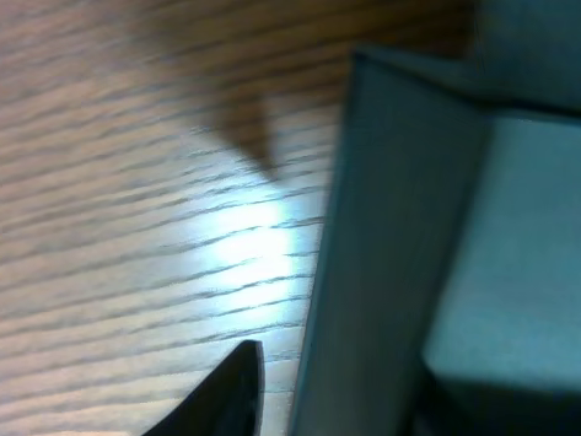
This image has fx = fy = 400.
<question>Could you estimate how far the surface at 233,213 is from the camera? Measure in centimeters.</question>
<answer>13.5 cm</answer>
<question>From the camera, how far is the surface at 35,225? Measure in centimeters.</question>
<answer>13.7 cm</answer>
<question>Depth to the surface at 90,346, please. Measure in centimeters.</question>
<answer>16.1 cm</answer>
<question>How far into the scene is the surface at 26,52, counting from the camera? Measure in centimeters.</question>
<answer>11.3 cm</answer>
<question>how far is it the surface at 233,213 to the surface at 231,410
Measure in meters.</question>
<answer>0.076 m</answer>
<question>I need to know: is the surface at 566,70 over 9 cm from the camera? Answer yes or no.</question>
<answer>Yes</answer>
